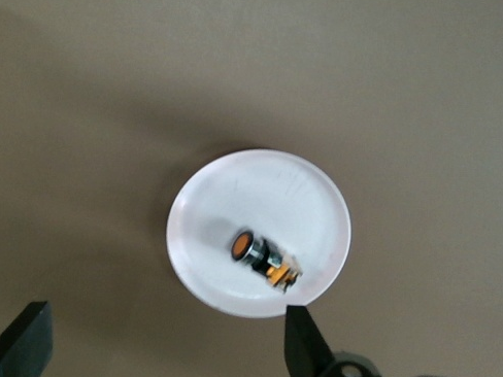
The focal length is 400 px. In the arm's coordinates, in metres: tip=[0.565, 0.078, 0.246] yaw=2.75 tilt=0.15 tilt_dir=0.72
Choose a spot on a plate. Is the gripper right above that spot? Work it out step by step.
Plate: pixel (278, 194)
Where the gripper would land: (200, 171)
Offset right in the picture ~ 0.080 m
Offset up in the picture ~ -0.028 m
Picture right, in the arm's axes = (cos(yaw), sin(yaw)) = (cos(2.75), sin(2.75)) = (-0.924, 0.382)
Picture up, in the arm's axes = (-sin(yaw), cos(yaw)) = (-0.382, -0.924)
Move = offset right * picture right + offset up * picture up = 0.080 * (-0.924, 0.382) + (-0.028) * (-0.382, -0.924) = (-0.063, 0.056) m
New position = tip + move = (0.565, 0.078) + (-0.063, 0.056) = (0.502, 0.134) m
Length of the move = sqrt((-0.063)**2 + 0.056**2) = 0.084 m
Lined up (within 0.02 m)? 0.084 >= 0.02, so no
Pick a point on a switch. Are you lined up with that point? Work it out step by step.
Switch: pixel (264, 255)
Where the gripper would land: (200, 171)
Offset right in the picture ~ 0.063 m
Offset up in the picture ~ -0.082 m
Picture right, in the arm's axes = (cos(yaw), sin(yaw)) = (cos(2.75), sin(2.75)) = (-0.924, 0.382)
Picture up, in the arm's axes = (-sin(yaw), cos(yaw)) = (-0.382, -0.924)
Move = offset right * picture right + offset up * picture up = 0.063 * (-0.924, 0.382) + (-0.082) * (-0.382, -0.924) = (-0.027, 0.100) m
New position = tip + move = (0.565, 0.078) + (-0.027, 0.100) = (0.538, 0.178) m
Length of the move = sqrt((-0.027)**2 + 0.100**2) = 0.104 m
Lined up (within 0.02 m)? 0.104 >= 0.02, so no
